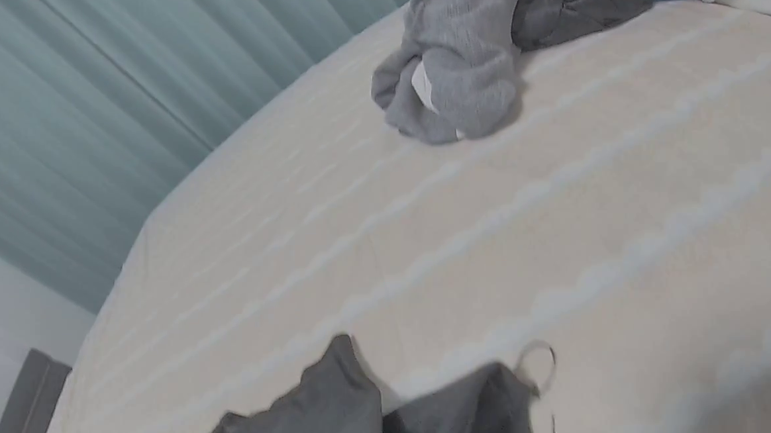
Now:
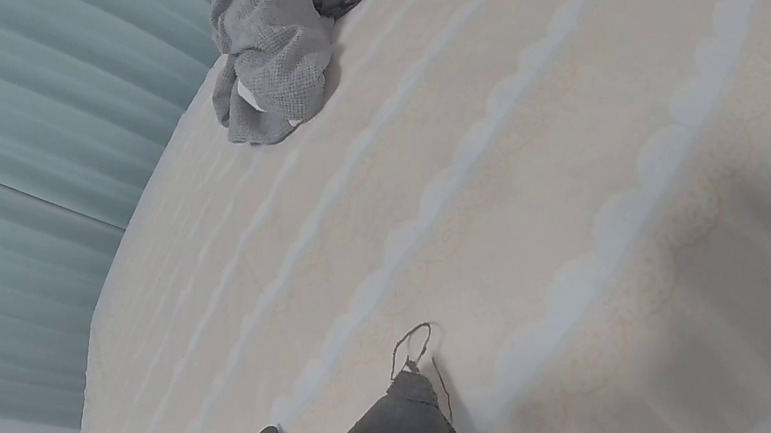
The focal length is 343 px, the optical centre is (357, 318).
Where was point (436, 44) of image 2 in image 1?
[629, 134]
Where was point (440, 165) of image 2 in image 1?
[608, 252]
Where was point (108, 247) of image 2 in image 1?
[189, 158]
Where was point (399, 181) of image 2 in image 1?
[564, 247]
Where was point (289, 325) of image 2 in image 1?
[407, 325]
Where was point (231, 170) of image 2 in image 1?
[369, 146]
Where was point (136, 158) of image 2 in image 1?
[249, 88]
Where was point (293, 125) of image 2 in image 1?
[458, 136]
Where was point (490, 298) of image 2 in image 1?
[619, 386]
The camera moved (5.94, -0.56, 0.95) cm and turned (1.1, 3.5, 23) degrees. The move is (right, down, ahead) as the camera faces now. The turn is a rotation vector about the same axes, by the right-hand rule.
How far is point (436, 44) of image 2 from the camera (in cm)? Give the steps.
Match in image 1: (629, 134)
Lens distortion: too large to triangulate
Depth by eye ~ 17.9 cm
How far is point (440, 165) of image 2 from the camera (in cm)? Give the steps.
Match in image 1: (608, 252)
Lens distortion: too large to triangulate
Depth by eye ~ 15.5 cm
